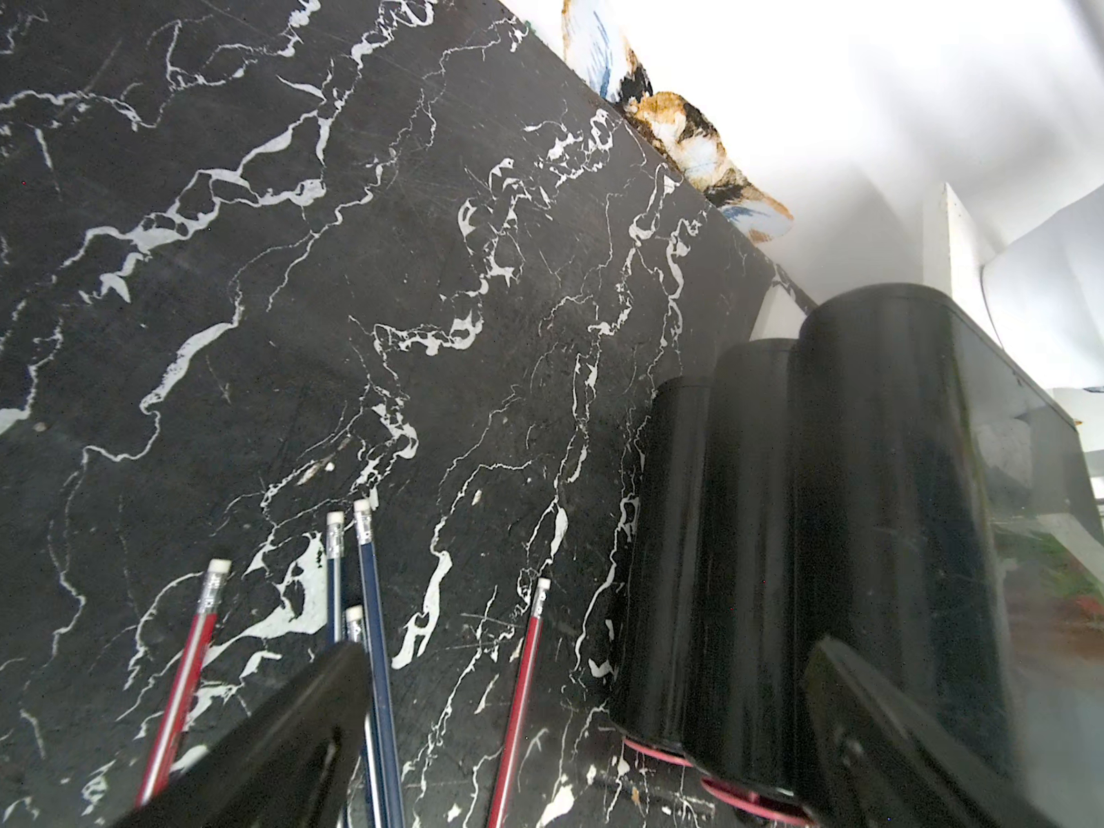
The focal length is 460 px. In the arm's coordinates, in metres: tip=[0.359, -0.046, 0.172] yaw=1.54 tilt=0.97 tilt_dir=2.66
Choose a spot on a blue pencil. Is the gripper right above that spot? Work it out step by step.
Blue pencil: at (372, 605)
Going straight down, the gripper lands at: (411, 626)
Error right in the picture ≈ -0.018 m
Error up in the picture ≈ 0.009 m
Picture right, in the arm's axes = (cos(yaw), sin(yaw)) = (cos(1.54), sin(1.54)) = (0.031, 1.000)
Picture up, in the arm's axes = (-sin(yaw), cos(yaw)) = (-1.000, 0.031)
Move = error right × picture right + error up × picture up = -0.018 × (0.031, 1.000) + 0.009 × (-1.000, 0.031) = (-0.010, -0.018) m
Goal = tip + move = (0.359, -0.046) + (-0.010, -0.018) = (0.349, -0.064) m
Length of the move = √((-0.010)² + (-0.018)²) = 0.021 m
Lined up (within 0.02 m)? 0.021 ≥ 0.02, so no
